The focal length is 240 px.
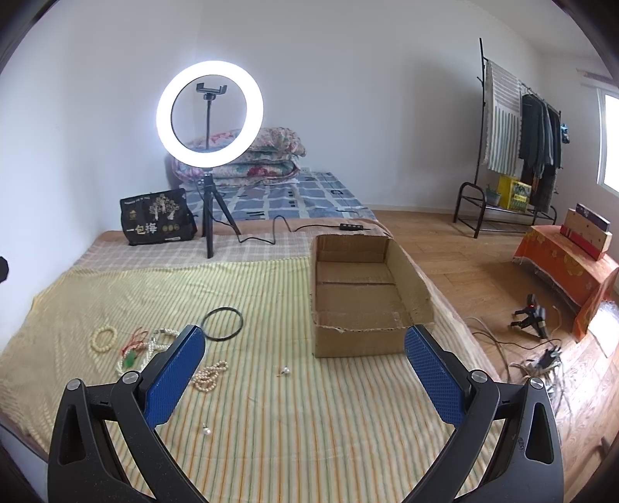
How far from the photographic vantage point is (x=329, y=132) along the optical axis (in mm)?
1588

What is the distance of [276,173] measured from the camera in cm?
125.3

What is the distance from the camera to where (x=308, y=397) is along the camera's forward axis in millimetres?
248

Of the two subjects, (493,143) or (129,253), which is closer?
(129,253)

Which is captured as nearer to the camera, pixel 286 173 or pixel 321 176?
pixel 286 173

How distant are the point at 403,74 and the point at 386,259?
1.765m

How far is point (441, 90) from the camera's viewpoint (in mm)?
1376

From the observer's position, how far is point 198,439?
0.611 feet

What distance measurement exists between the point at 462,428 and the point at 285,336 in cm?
31.1

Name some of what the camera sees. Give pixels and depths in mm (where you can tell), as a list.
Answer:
- orange-covered table (569, 263)
- empty cardboard box (368, 293): 411 mm
- clothes rack (514, 142)

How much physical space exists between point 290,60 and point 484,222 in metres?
2.157

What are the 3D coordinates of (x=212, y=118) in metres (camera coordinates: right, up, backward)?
(-0.685, 1.031, -1.452)

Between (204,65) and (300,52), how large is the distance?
1.410 meters

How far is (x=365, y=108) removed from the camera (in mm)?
1498

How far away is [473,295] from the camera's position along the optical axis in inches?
35.77

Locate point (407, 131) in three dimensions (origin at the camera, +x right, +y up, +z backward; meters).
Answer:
(0.824, 1.002, -1.583)

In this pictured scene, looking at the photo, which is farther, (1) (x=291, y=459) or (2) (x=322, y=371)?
(2) (x=322, y=371)

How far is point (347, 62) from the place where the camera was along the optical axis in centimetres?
130.4
